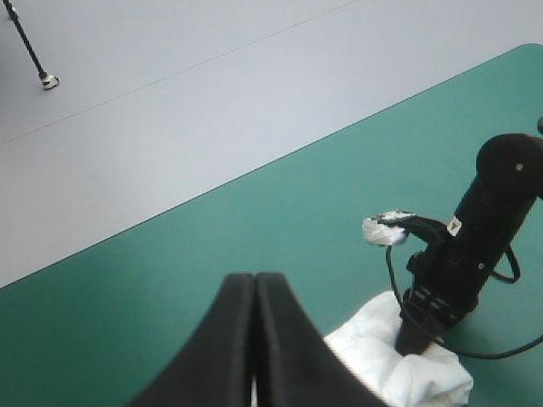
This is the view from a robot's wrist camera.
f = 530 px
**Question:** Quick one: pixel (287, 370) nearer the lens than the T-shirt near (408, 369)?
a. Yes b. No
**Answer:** a.

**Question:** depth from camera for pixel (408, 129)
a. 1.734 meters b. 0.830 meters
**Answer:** b.

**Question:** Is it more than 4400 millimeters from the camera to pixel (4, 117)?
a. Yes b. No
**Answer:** b.

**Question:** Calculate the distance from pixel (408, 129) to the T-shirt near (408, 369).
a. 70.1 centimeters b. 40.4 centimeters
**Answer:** b.

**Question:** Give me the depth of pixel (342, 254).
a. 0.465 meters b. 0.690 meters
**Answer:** b.

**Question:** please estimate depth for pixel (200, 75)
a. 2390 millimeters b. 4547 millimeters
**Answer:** a.

